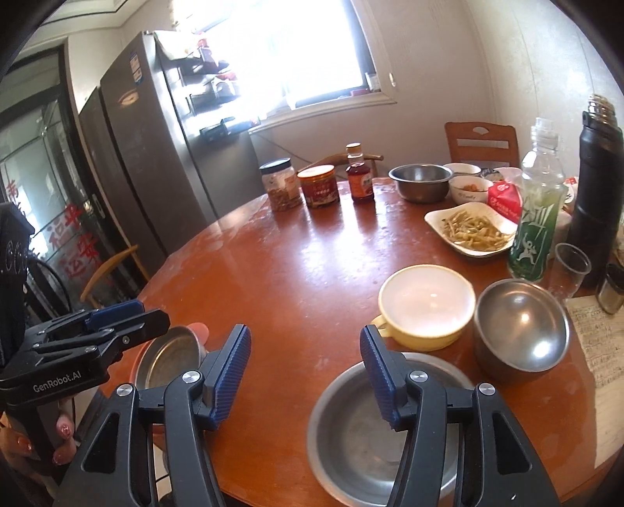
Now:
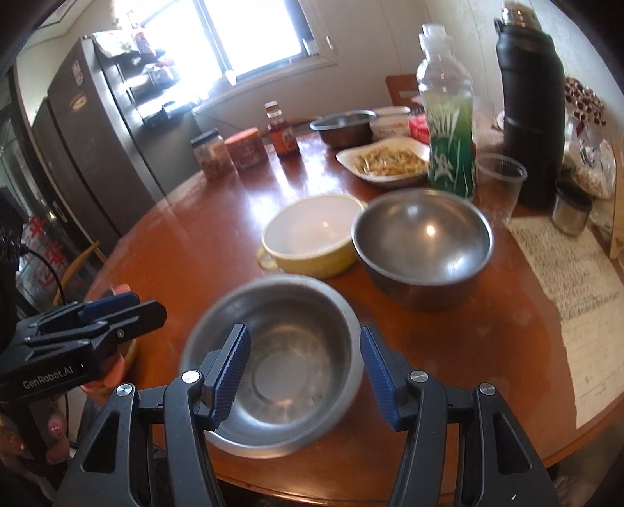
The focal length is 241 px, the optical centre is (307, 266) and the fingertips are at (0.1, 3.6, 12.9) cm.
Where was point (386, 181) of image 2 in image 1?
[474, 254]
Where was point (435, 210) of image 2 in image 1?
[533, 302]
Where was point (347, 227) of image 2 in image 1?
[454, 303]
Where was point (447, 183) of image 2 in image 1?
[527, 264]
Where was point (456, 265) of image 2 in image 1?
[540, 351]
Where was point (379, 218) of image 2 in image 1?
[488, 301]
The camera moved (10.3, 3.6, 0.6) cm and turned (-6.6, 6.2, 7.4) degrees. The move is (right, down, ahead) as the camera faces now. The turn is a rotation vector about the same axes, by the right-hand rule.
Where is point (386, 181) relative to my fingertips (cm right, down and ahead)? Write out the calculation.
Same point in image 1: (474, 254)
Lens distortion: too large to triangulate
Depth by eye ≈ 31.2 cm
Right of the camera ≈ 11.1 cm
Down from the camera ≈ -12.0 cm
Offset = (right, down, depth) − fingertips = (11.1, -12.0, 31.2) − (0.1, 3.6, 12.9) = (11.0, -15.6, 18.3) cm
Between the fingers? no
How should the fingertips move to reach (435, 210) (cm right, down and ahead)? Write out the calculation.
Same point in image 1: (533, 302)
Lens distortion: too large to triangulate
Depth by eye ≈ 19.9 cm
Right of the camera ≈ 12.0 cm
Down from the camera ≈ -5.3 cm
Offset = (right, down, depth) − fingertips = (12.0, -5.3, 19.9) − (0.1, 3.6, 12.9) = (11.9, -8.9, 7.0) cm
Between the fingers? no
